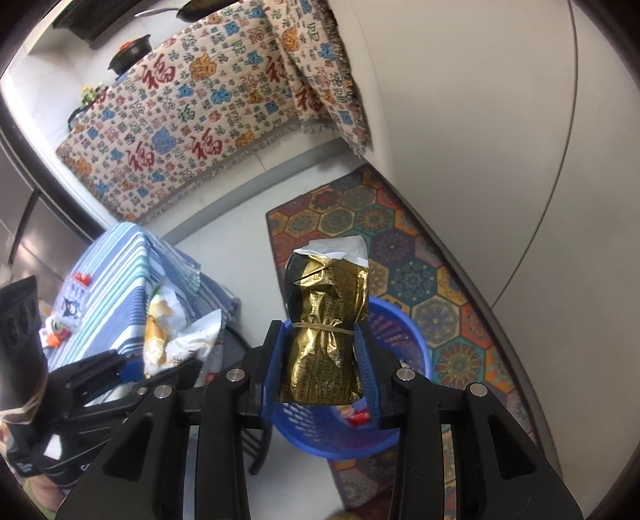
(1) What's the camera depth reading for the gold foil packet at [324, 335]? [mm]
Solution: About 109 millimetres.
(2) how far is the patterned cloth at [201, 120] from the gold foil packet at [324, 335] in real life
[mm]
Solution: Somewhere around 882 millimetres.
(3) Farther one, the patterned cloth at [201, 120] or the spot at pixel [174, 182]?
Solution: The spot at pixel [174, 182] is further away.
(4) In this image, is the spot at pixel [478, 189] over 500 millimetres away from the camera? Reply YES or NO.
Solution: NO
